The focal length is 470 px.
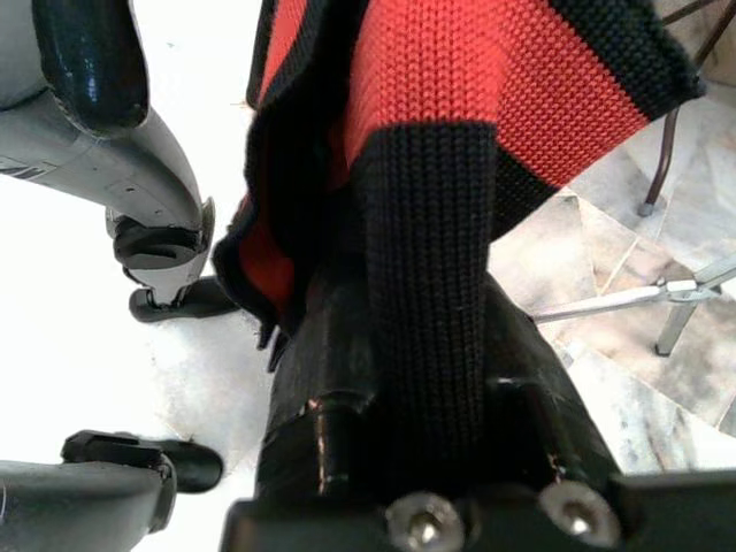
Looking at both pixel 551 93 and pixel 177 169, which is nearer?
pixel 551 93

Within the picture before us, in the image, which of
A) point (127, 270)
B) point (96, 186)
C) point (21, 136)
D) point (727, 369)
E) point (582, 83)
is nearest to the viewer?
point (582, 83)

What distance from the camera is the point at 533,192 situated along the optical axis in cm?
7.1

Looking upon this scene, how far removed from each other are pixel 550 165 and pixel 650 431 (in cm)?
101.5

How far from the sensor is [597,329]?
934mm

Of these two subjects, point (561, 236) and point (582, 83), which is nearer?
point (582, 83)

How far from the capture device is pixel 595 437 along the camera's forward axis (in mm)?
60

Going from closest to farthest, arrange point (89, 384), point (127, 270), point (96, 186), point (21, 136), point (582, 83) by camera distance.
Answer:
point (582, 83) < point (21, 136) < point (96, 186) < point (127, 270) < point (89, 384)

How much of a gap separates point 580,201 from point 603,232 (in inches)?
3.29

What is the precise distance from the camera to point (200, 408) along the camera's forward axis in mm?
734

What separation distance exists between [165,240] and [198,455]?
401mm

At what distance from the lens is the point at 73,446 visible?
40.1cm

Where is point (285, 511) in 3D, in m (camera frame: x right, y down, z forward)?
(-0.011, 0.032, 0.062)

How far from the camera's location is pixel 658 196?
1018 mm

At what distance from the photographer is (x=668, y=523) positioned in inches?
2.27

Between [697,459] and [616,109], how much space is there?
1.080m

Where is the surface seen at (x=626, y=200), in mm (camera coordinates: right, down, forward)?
(585, -157, 1049)

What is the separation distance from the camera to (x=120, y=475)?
14.62 inches

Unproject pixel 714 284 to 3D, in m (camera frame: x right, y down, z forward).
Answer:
(0.495, 0.021, 0.660)

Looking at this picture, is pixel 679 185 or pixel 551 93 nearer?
pixel 551 93

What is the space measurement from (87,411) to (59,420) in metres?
0.040

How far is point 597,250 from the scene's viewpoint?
0.991 meters

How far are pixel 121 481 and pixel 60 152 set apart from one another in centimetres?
25.0
